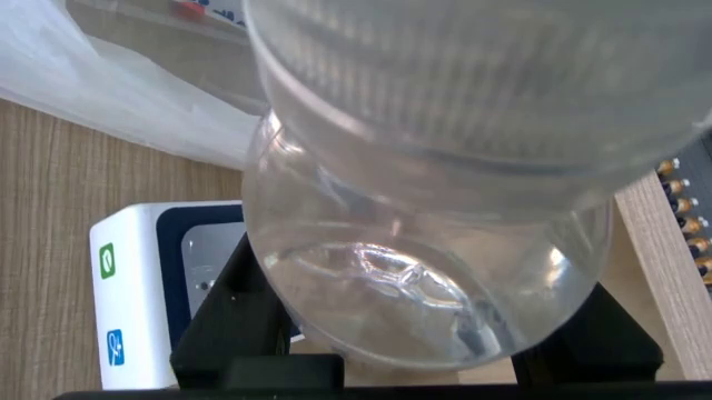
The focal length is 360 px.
<question>Need to know how much deeper pixel (150, 42) is than pixel (174, 89).</question>
<answer>Roughly 2.9 inches.</answer>
<question>Need to know how much deeper pixel (112, 137) is than pixel (77, 42).</question>
<answer>Roughly 2.1 inches.</answer>
<question>Need to know how much deeper pixel (172, 22) is than pixel (33, 108).</question>
<answer>Roughly 3.8 inches.</answer>
<question>Guess how far pixel (686, 277) is from the lens.</question>
<answer>Roughly 7.9 inches.</answer>
<question>Pixel (33, 108) to pixel (174, 89), how far?</question>
<answer>Roughly 3.2 inches.</answer>
